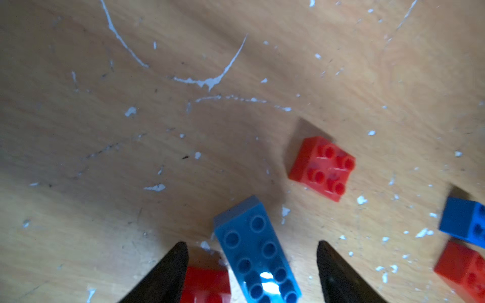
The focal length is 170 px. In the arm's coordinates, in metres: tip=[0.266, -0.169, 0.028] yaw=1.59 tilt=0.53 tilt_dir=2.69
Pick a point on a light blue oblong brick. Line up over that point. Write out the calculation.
Light blue oblong brick: pixel (255, 252)
Spot straight below the gripper: (247, 248)
Gap right in the picture ~ 0.005 m
Gap up in the picture ~ -0.002 m
Picture right, in the arm's axes = (cos(yaw), sin(yaw)) = (cos(1.59), sin(1.59)) = (-0.019, 1.000)
Picture up, in the arm's axes = (-sin(yaw), cos(yaw)) = (-1.000, -0.019)
Move = gap right * picture right + gap up * picture up = 0.005 * (-0.019, 1.000) + (-0.002) * (-1.000, -0.019) = (0.002, 0.005) m
Target = tip + move = (0.266, -0.169) + (0.002, 0.005) = (0.268, -0.164) m
Length of the move = sqrt(0.002**2 + 0.005**2) = 0.005 m
Lined up before the move (within 0.02 m)? 0.005 < 0.02, so yes
